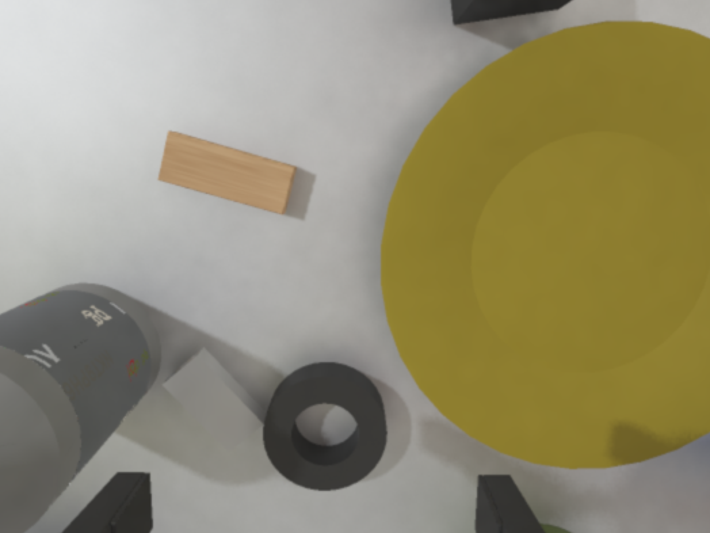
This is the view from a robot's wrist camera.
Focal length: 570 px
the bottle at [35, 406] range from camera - 18 cm
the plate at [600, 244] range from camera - 27 cm
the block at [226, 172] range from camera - 25 cm
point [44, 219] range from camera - 27 cm
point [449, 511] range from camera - 30 cm
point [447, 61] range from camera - 25 cm
